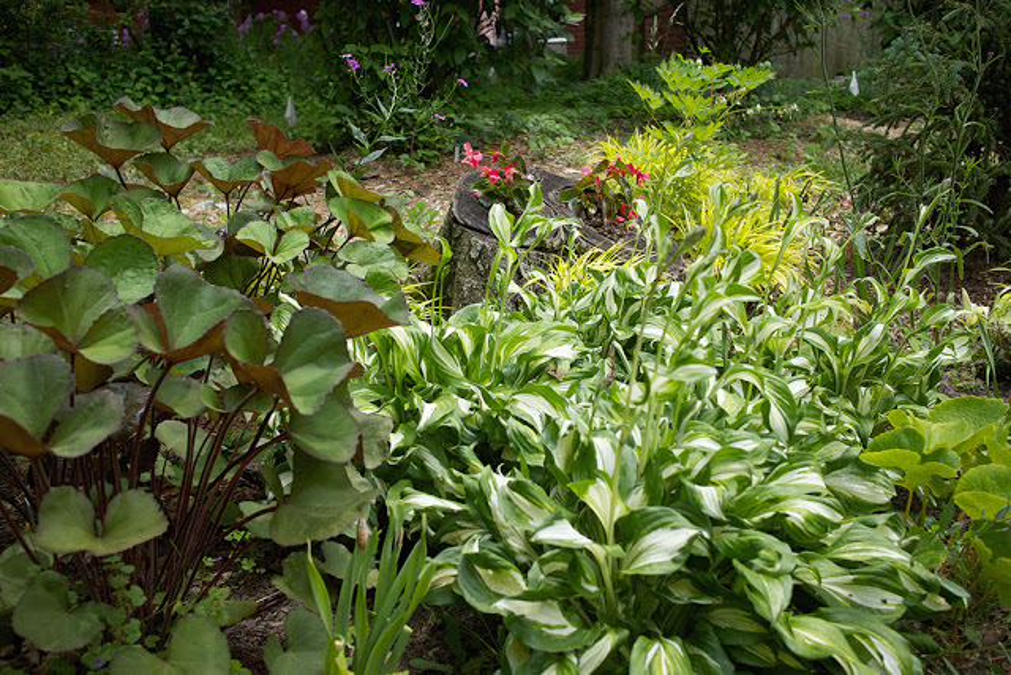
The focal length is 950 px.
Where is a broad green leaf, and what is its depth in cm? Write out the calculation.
Pixel: (82, 528)
Opposite edges: (38, 525), (168, 520)
Size in pixels = √((168 - 38)² + (525 - 520)²) = 130 px
True size ≈ 18.0 cm
Depth = focal length × true size / size in pixels = 950 × 18.0 / 130 = 131.5 cm
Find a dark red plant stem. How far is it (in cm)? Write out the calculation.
Pixel: (141, 429)
Opposite edges: (130, 487), (166, 364)
Size in pixels = √((166 - 130)² + (487 - 364)²) = 128 px
True size ≈ 20.4 cm
Depth = focal length × true size / size in pixels = 950 × 20.4 / 128 = 151.4 cm
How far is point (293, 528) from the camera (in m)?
1.42
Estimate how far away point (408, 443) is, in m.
1.85
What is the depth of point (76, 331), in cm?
135.8
